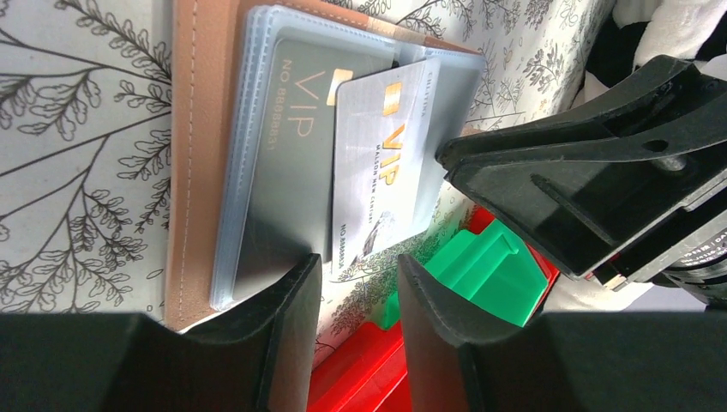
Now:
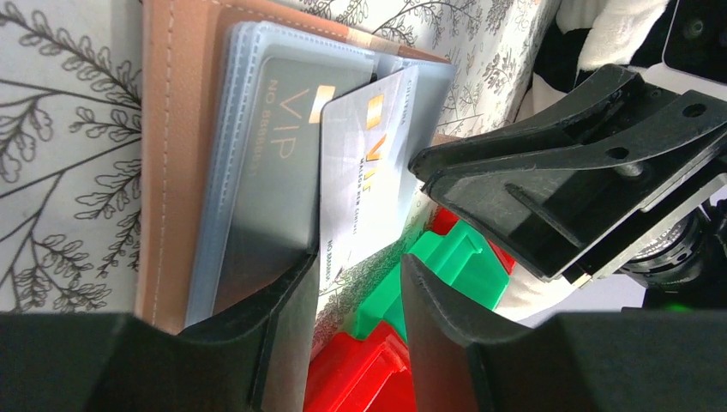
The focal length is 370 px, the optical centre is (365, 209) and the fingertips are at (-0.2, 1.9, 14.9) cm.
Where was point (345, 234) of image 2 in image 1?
[360, 221]
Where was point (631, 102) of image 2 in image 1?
[684, 95]
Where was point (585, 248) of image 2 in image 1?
[619, 246]
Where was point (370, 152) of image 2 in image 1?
[388, 139]
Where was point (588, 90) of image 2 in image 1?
[634, 83]
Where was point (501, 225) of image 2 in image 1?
[527, 218]
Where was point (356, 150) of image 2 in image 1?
[372, 135]
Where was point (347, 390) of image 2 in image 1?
[363, 382]
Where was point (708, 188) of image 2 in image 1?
out of view
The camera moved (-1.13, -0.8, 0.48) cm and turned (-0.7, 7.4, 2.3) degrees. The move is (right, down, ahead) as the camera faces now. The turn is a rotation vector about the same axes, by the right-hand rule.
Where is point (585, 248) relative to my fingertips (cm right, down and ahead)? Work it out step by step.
Match in image 1: (619, 246)
Lens distortion: small
With the camera's turn undone = (619, 246) rotated by (0.7, -7.4, -2.3) degrees = (555, 230)
Parallax in x = 555 - 585 = -30 px
Pixels from centre = 555 - 365 = 190 px
Depth = (focal length × move right - pixels from centre × move ahead) / parallax = (370 × (-1.13) - 190 × 0.48) / (-30) = (-418.1 - 91.2) / (-30) = -509.3 / (-30) = 17.0 cm
Right of the camera ≈ 10.3 cm
Down from the camera ≈ 1.8 cm
From the fingertips = (right, down, depth) - fingertips = (10.3, 1.8, 17.0) - (-0.2, 1.9, 14.9) = (10.5, -0.1, 2.1) cm
Is that point where the fingertips would close? no
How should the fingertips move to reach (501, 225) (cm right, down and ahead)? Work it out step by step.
Match in image 1: (527, 218)
Lens distortion: small
With the camera's turn undone = (527, 218) rotated by (0.7, -7.4, -2.3) degrees = (473, 208)
Parallax in x = 473 - 501 = -28 px
Pixels from centre = 473 - 365 = 108 px
Depth = (focal length × move right - pixels from centre × move ahead) / parallax = (370 × (-1.13) - 108 × 0.48) / (-28) = (-418.1 - 51.84) / (-28) = -469.94 / (-28) = 16.8 cm
Right of the camera = (x - centre x) × depth / focal length = (501 - 365) × 16.8 / 370 = 6.2 cm
Down from the camera = (y - centre y) × depth / focal length = (225 - 209) × 16.8 / 370 = 0.7 cm
From the fingertips = (right, down, depth) - fingertips = (6.2, 0.7, 16.8) - (-0.2, 1.9, 14.9) = (6.4, -1.2, 1.9) cm
Is that point where the fingertips would close? no
